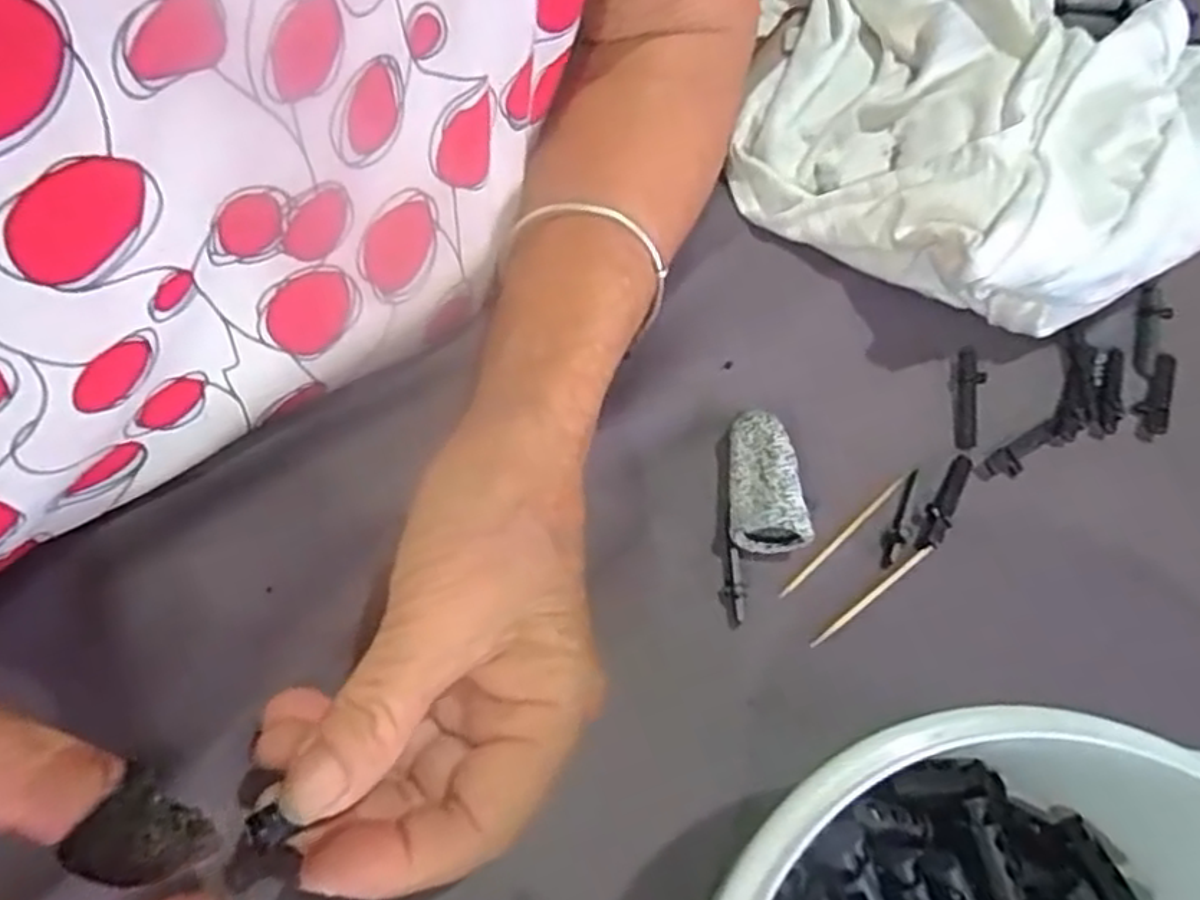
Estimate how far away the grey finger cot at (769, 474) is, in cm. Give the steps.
Edge pixels: (744, 412), (776, 556)
Real span ≈ 4.9 cm
Span in pixels = √((776 − 744)² + (556 − 412)²) = 148 px
Focal length ≈ 870 px
Distance = focal length × real span / span in pixels = 870 × 4.9 / 148 = 28.8 cm
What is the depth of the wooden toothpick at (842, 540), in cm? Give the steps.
Edge pixels: (780, 597), (911, 472)
Real span ≈ 6.1 cm
Span in pixels = √((911 − 780)² + (597 − 472)²) = 181 px
Distance = focal length × real span / span in pixels = 870 × 6.1 / 181 = 29.3 cm
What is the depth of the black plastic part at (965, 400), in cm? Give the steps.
Edge pixels: (971, 347), (958, 451)
Real span ≈ 3.7 cm
Span in pixels = √((971 − 958)² + (451 − 347)²) = 105 px
Distance = focal length × real span / span in pixels = 870 × 3.7 / 105 = 30.7 cm
